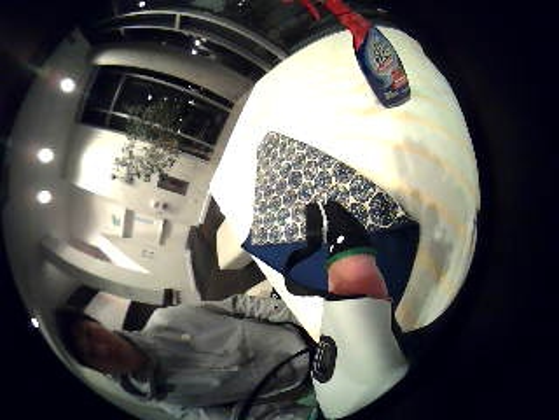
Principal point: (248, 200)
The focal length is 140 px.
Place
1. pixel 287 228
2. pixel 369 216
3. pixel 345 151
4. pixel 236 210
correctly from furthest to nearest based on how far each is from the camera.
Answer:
pixel 236 210 > pixel 287 228 > pixel 345 151 > pixel 369 216

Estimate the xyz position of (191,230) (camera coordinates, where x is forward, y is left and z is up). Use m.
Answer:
(3.105, 1.377, -0.718)

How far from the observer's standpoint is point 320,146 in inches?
9.82

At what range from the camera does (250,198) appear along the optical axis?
0.450 meters

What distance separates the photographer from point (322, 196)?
0.708 feet

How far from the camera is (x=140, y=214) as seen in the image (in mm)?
2491

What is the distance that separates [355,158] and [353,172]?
3.7 centimetres

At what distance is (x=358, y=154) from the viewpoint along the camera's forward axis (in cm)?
17.4

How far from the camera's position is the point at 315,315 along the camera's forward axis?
0.168 m

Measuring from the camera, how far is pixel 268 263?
0.915 feet

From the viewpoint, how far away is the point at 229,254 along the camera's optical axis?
3.435 feet

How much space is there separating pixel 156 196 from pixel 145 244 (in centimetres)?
118.2

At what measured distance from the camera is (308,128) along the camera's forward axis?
286 mm

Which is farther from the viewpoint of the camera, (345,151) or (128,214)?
(128,214)

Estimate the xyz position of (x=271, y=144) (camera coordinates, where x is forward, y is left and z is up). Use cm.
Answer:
(39.3, -7.3, 17.3)

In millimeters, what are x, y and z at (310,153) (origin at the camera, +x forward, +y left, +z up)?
(253, -127, 98)

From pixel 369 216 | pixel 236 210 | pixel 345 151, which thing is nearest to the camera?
pixel 369 216

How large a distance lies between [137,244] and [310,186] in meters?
3.644

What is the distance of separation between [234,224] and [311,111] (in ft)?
1.440

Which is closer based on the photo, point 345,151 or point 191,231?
point 345,151

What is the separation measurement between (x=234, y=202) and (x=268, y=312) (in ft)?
1.456

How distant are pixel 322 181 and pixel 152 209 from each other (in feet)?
10.754

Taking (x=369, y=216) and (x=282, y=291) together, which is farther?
(x=282, y=291)
